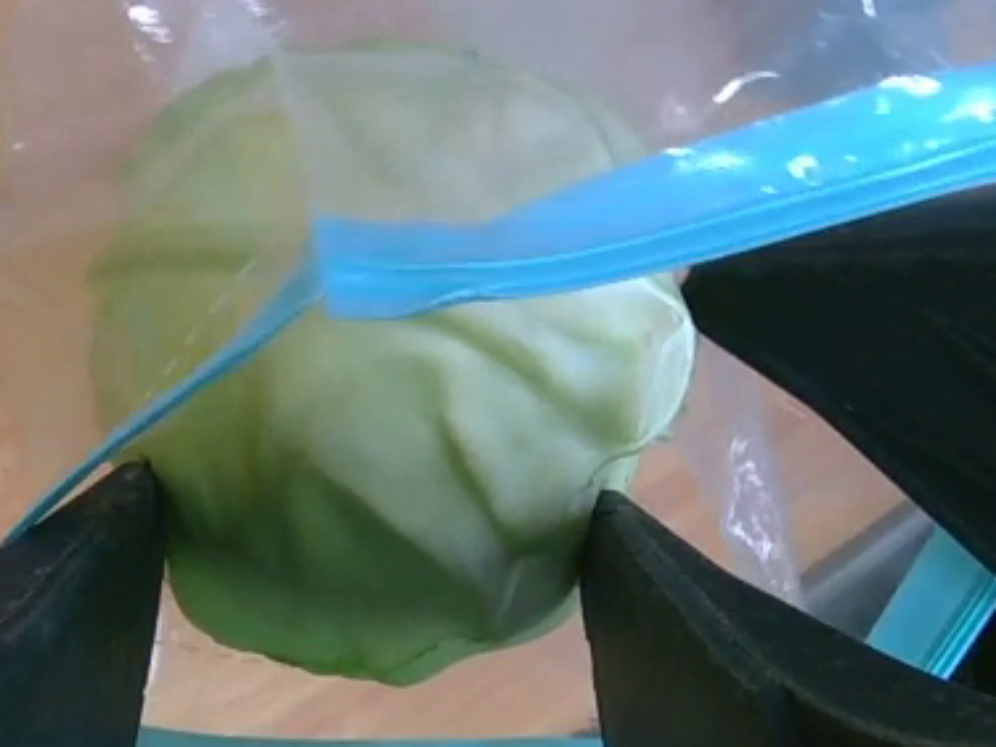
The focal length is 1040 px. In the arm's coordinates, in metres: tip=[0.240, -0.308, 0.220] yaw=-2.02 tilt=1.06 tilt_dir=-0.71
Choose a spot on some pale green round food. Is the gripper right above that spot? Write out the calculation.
Pale green round food: pixel (382, 488)
Where the gripper would land: (374, 506)
Error right in the image ≈ -0.008 m
Error up in the image ≈ 0.001 m
Image right, in the arm's axes = (cos(yaw), sin(yaw)) = (cos(-2.02), sin(-2.02)) = (-0.434, -0.901)
Image up, in the arm's axes = (-sin(yaw), cos(yaw)) = (0.901, -0.434)
Move = error right * image right + error up * image up = -0.008 * (-0.434, -0.901) + 0.001 * (0.901, -0.434) = (0.004, 0.007) m
Target = tip + move = (0.240, -0.308) + (0.004, 0.007) = (0.244, -0.301) m
Distance to move = sqrt(0.004^2 + 0.007^2) = 0.008 m
Lined up (within 0.02 m)? 0.008 < 0.02, so yes
